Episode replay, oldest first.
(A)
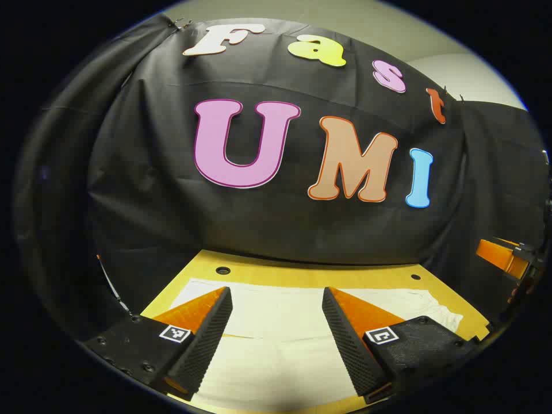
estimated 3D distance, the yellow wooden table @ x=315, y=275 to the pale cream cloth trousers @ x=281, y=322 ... 277mm
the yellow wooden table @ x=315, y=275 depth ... 623mm
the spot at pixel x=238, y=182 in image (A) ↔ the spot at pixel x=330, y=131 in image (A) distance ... 359mm
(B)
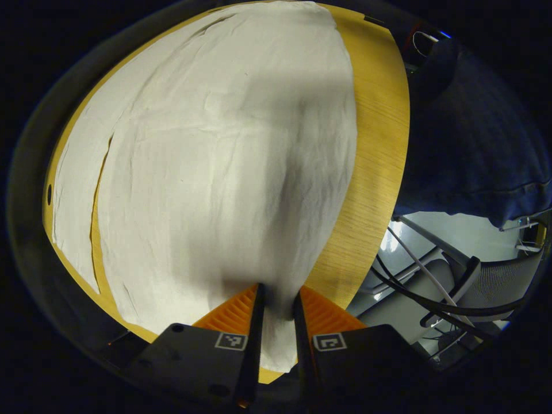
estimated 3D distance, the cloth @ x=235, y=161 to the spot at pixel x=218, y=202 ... 39mm
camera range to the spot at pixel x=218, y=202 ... 139mm
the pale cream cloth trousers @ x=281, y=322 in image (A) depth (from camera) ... 384mm
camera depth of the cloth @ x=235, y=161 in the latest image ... 140mm
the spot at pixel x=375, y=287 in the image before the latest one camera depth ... 546mm
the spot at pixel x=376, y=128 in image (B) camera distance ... 138mm
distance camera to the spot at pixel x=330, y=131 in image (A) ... 540mm
